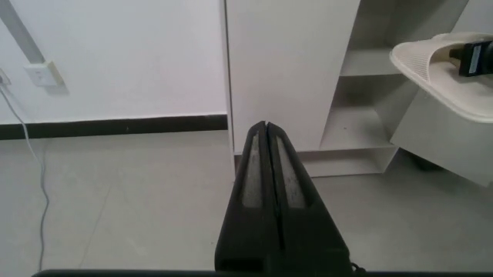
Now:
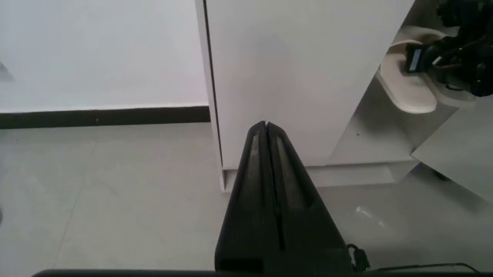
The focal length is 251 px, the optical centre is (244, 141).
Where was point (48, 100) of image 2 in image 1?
[91, 111]
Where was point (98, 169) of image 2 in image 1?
[128, 166]
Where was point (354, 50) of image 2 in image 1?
[324, 48]
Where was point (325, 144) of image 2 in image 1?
[314, 128]
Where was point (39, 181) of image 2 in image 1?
[79, 177]
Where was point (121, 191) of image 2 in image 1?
[147, 182]
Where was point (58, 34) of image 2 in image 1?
[110, 56]
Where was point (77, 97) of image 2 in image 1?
[114, 108]
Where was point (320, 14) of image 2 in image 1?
[299, 24]
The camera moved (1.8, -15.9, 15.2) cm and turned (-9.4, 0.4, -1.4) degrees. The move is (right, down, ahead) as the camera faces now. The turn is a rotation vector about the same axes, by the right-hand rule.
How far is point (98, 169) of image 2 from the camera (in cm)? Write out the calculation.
Match in image 1: (128, 166)
Lens distortion: small
Without the rotation = (128, 166) rotated by (9.4, -0.4, 1.4) degrees = (126, 122)
Shift in y = 122 - 169 = -47 px
Pixels from centre = 122 - 141 = -19 px
Depth = (focal length * move down - pixels from centre * move ahead) / shift = (251 * (-15.9) - (-19) * 15.2) / (-47) = (-3990.9 - (-288.8)) / (-47) = -3702.1 / (-47) = 78.8 cm
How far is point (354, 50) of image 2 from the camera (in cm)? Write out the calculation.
Match in image 1: (324, 48)
Lens distortion: small
Without the rotation = (324, 48) rotated by (9.4, -0.4, 1.4) degrees = (331, 0)
Shift in y = 0 - 50 = -50 px
Pixels from centre = 0 - 141 = -141 px
Depth = (focal length * move down - pixels from centre * move ahead) / shift = (251 * (-15.9) - (-141) * 15.2) / (-50) = (-3990.9 - (-2143.2)) / (-50) = -1847.7 / (-50) = 37.0 cm
